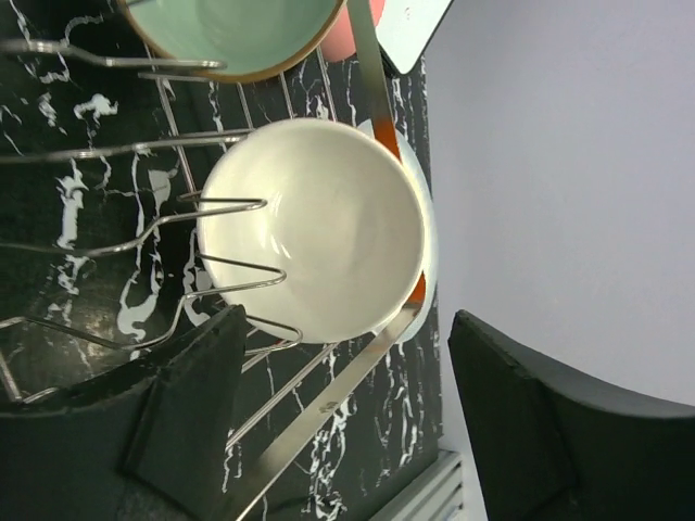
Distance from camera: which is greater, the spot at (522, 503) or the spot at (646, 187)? The spot at (646, 187).
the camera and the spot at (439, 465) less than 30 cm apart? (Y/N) N.
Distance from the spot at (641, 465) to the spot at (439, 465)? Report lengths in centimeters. About 59.4 cm.
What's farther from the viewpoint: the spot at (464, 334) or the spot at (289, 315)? The spot at (289, 315).
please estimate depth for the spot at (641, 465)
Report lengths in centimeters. About 5.3 cm.
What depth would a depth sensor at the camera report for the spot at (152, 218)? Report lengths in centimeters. About 23.7 cm.
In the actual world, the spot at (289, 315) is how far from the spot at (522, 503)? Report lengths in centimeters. About 15.2 cm.
